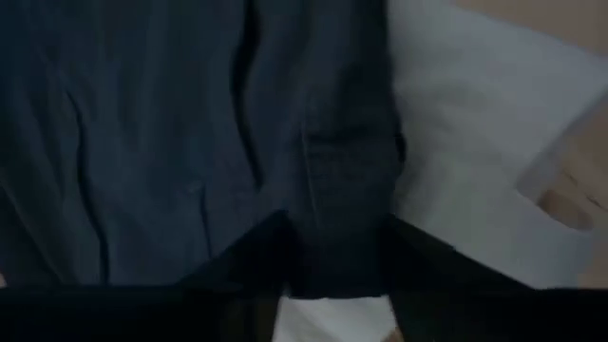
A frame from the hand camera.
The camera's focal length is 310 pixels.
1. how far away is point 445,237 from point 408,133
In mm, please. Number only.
50
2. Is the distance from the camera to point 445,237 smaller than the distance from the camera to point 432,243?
No
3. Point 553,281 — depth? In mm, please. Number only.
121
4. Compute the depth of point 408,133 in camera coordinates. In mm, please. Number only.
143
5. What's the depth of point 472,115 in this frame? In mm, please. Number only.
133
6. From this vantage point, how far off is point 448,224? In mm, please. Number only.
140
